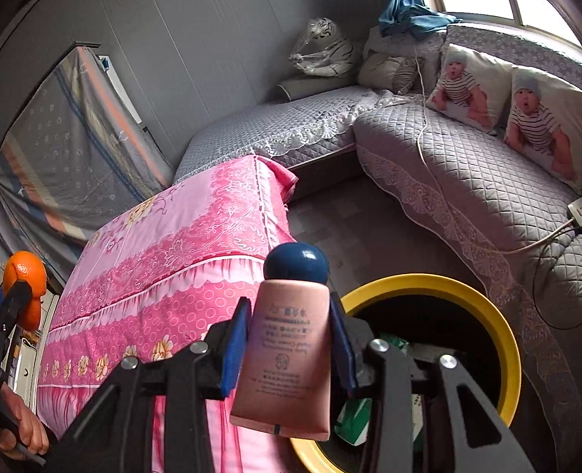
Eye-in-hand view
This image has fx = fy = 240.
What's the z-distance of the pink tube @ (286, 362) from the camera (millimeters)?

Approximately 94 millimeters.

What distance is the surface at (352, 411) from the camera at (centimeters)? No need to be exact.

It's 23 centimeters away.

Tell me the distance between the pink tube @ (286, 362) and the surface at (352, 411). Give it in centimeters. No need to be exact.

Roughly 23 centimeters in a straight line.

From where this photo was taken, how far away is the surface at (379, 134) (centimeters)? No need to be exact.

It's roughly 82 centimeters from the lens.

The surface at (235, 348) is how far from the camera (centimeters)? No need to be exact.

Around 8 centimeters.

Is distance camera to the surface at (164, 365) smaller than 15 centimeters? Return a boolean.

true

